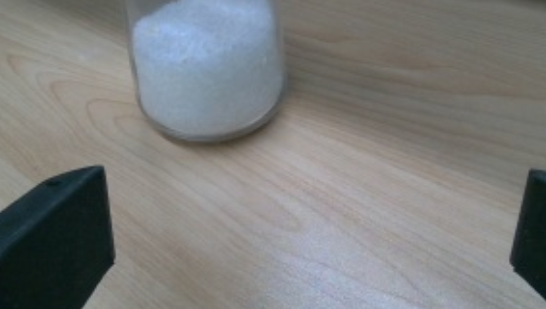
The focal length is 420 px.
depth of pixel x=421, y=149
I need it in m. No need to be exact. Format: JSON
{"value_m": 0.14}
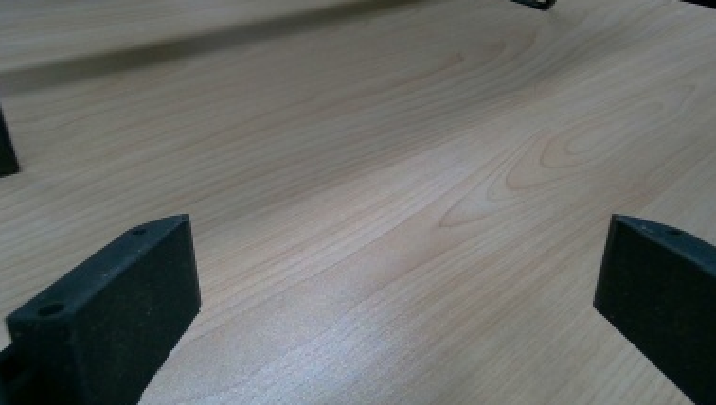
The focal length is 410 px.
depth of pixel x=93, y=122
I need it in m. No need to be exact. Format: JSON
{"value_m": 0.30}
